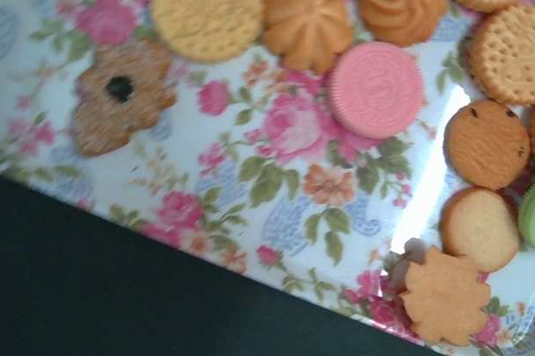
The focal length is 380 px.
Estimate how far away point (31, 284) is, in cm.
16.8
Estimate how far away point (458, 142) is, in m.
0.181
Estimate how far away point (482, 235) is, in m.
0.182
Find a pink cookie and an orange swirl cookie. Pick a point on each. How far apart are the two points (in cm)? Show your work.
Pink cookie: pixel (377, 77), depth ≈ 17.4 cm
Orange swirl cookie: pixel (403, 2), depth ≈ 16.8 cm
Difference across the image ≈ 3.4 cm
Depth difference = 17.4 - 16.8 = 0.6 cm
Total distance = √(difference across the image² + depth difference²) = √(3.4² + 0.6²) = 3.5 cm
